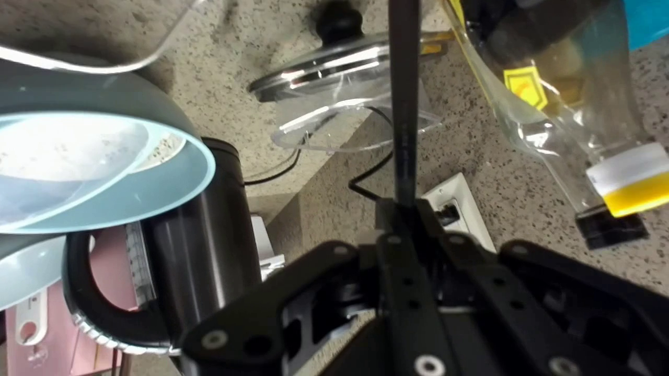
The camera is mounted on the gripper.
Query: is the yellow label thinner than 3 cm across
Answer yes or no.
Result: Yes.
Query: Which is the closer of the two, the black knob or the yellow label? Answer in a sentence.
Result: Of the black knob and the yellow label, the shallower in depth is the yellow label.
Query: How far away does the blue bowl sit from the point where this was shot? Answer in a sentence.
Result: Looking through the camera, the blue bowl is about 40.7 cm away.
